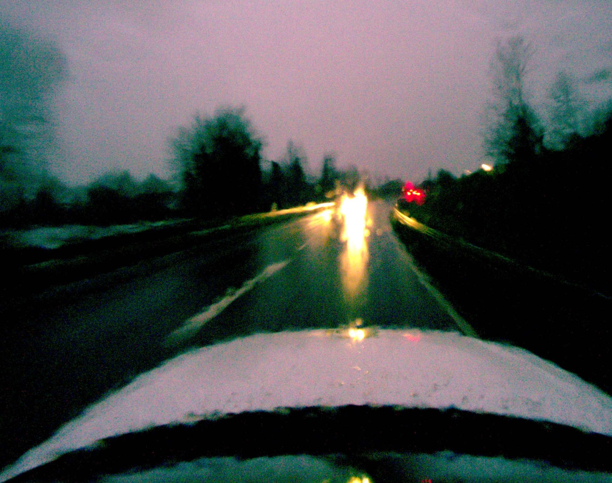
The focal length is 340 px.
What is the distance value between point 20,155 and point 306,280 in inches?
383

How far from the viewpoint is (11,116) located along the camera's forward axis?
10.4m

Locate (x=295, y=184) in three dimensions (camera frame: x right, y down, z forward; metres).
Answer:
(-0.96, -6.50, 38.67)

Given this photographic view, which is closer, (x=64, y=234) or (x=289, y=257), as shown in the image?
(x=289, y=257)

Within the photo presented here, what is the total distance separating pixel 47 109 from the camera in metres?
9.45

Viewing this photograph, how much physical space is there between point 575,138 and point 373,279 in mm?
18168

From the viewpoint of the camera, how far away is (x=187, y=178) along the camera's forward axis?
1766 inches

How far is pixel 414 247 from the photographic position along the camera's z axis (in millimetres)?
10798

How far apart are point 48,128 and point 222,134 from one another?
14791mm

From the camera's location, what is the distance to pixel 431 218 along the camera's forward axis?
77.9 ft

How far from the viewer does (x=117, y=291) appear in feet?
20.3

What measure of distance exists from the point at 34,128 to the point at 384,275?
10538mm

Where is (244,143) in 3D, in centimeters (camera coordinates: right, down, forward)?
(-421, -687, 2421)

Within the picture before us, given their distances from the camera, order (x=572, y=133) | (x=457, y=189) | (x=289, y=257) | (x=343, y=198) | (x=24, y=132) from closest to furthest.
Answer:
(x=289, y=257), (x=24, y=132), (x=572, y=133), (x=457, y=189), (x=343, y=198)

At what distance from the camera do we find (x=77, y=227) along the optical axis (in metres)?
25.4

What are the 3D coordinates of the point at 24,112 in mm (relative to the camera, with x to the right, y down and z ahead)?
(-7762, -3613, 10186)

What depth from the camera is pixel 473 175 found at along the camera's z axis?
2736cm

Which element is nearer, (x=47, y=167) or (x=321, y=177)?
(x=47, y=167)

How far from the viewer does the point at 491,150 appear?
30.1 metres

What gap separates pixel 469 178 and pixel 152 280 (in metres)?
27.5

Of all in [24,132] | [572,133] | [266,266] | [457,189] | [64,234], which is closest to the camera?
[266,266]

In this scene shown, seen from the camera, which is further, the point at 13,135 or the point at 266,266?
the point at 13,135

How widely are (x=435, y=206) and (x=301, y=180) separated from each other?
15650 mm
